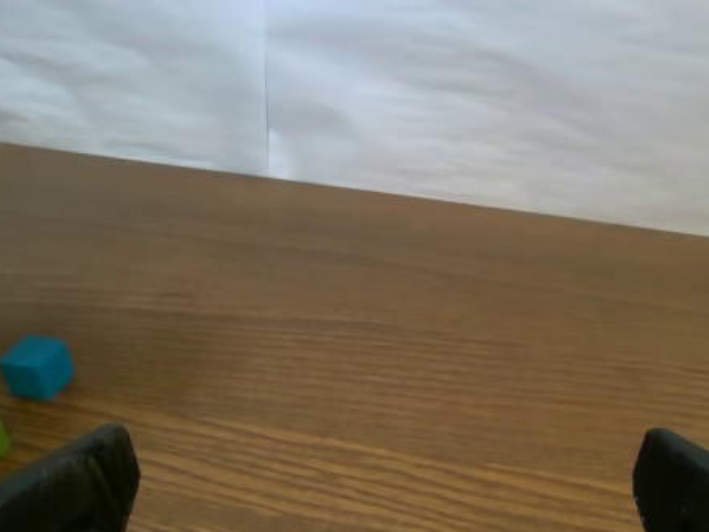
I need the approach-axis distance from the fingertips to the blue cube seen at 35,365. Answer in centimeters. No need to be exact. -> The blue cube seen at 35,365 lies ahead of the gripper tips, along the gripper axis, by 18 cm.
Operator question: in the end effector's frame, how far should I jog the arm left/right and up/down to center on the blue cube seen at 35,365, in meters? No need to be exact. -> Aligning the claw with the blue cube seen at 35,365 in the tool frame takes 0.21 m to the left and 0.11 m down.
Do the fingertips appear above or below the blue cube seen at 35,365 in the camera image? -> The fingertips appear below the blue cube seen at 35,365 in the camera image.
